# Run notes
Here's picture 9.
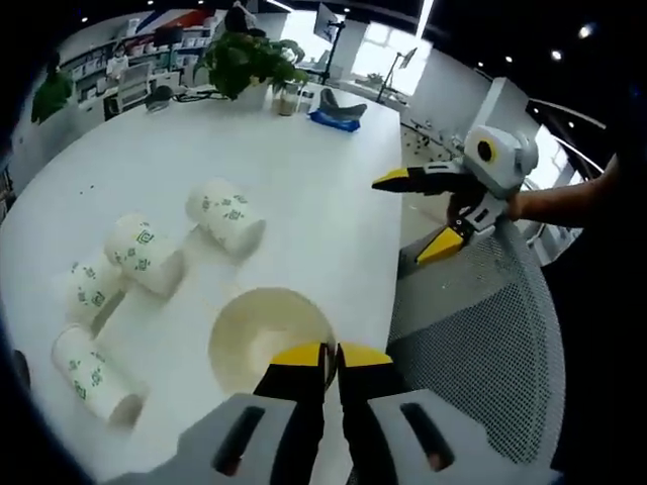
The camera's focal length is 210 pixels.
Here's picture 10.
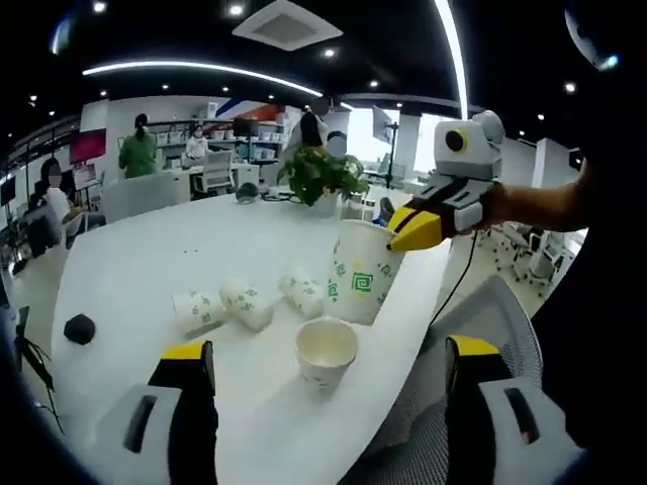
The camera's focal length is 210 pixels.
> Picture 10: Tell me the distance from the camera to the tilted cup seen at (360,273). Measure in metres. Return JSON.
{"value_m": 0.172}
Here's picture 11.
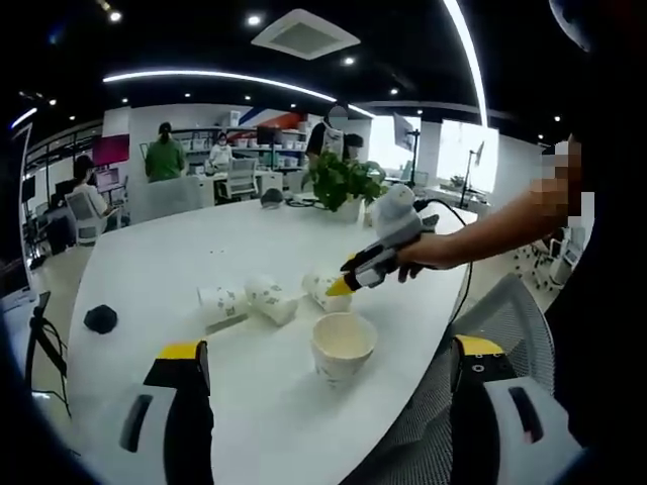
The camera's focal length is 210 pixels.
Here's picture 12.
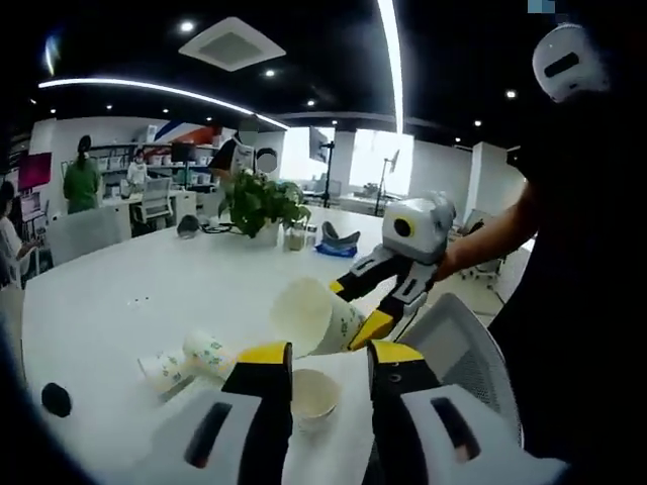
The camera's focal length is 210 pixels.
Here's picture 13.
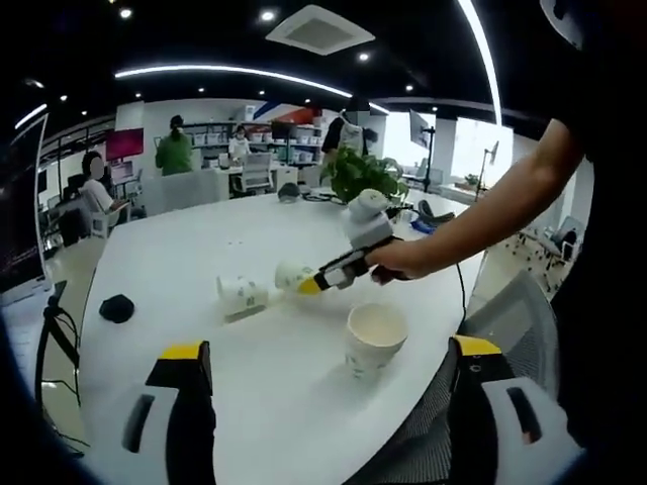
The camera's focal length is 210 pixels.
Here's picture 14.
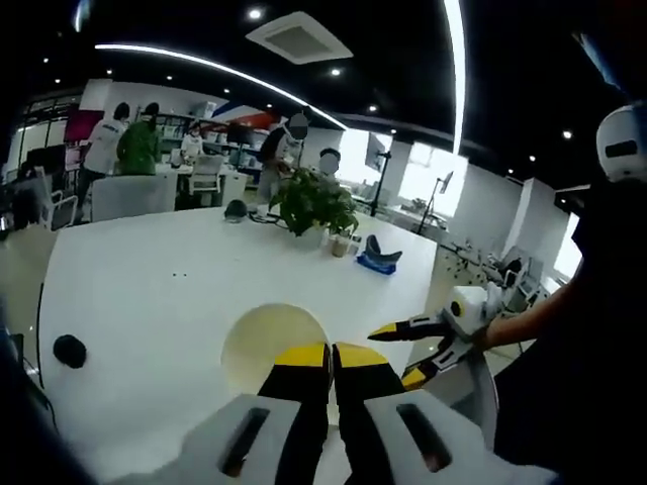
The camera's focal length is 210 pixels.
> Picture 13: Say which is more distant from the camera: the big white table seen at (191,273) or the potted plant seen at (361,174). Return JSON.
{"value": "potted plant"}
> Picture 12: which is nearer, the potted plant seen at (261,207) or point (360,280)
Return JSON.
{"value": "point (360,280)"}
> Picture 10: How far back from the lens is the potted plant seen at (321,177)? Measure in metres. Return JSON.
{"value_m": 0.798}
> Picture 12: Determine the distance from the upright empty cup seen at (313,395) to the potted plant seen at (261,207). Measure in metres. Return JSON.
{"value_m": 0.694}
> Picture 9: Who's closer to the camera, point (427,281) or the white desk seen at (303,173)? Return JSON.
{"value": "point (427,281)"}
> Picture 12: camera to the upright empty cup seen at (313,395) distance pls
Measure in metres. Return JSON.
{"value_m": 0.192}
